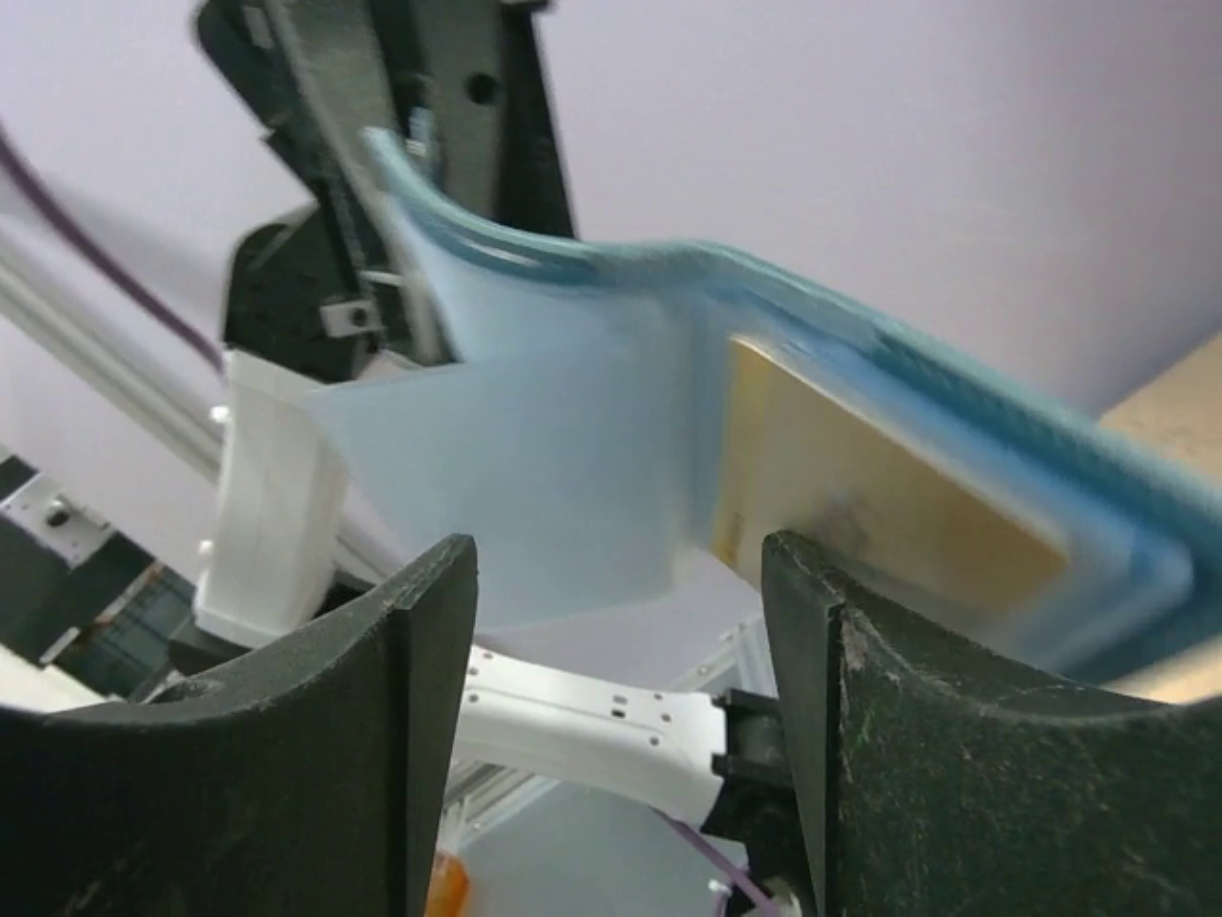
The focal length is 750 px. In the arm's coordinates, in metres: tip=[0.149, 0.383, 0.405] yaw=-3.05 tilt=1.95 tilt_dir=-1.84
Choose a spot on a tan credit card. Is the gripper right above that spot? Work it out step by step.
Tan credit card: pixel (808, 467)
Spot straight below the gripper: (617, 548)
Gap right in the image ~ 0.040 m
Gap up in the image ~ -0.017 m, ignoring height (the point only appears above the landing spot because of the viewpoint)
Image right, in the arm's axes = (cos(yaw), sin(yaw)) = (cos(-3.05), sin(-3.05)) = (-0.996, -0.091)
Image up, in the arm's axes = (-sin(yaw), cos(yaw)) = (0.091, -0.996)
Move = gap right * image right + gap up * image up = 0.040 * (-0.996, -0.091) + (-0.017) * (0.091, -0.996) = (-0.041, 0.013) m
New position = tip + move = (0.149, 0.383) + (-0.041, 0.013) = (0.108, 0.396) m
Length of the move = sqrt((-0.041)**2 + 0.013**2) = 0.043 m
Lined up (within 0.02 m)? 0.043 >= 0.02, so no
